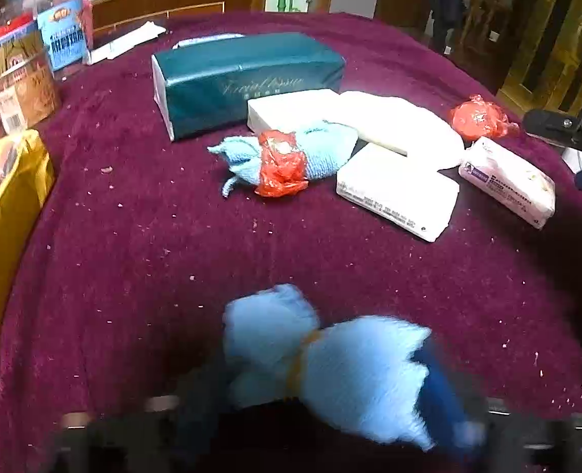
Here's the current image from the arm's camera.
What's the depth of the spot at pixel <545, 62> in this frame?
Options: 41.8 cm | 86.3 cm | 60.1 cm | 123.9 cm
123.9 cm
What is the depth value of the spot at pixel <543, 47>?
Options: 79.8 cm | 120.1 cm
120.1 cm
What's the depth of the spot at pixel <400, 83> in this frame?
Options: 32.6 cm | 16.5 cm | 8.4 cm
32.6 cm
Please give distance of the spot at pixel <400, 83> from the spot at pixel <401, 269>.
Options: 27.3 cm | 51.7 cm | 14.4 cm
27.3 cm
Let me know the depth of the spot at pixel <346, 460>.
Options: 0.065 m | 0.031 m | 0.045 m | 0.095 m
0.095 m
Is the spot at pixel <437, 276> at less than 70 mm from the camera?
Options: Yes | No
No
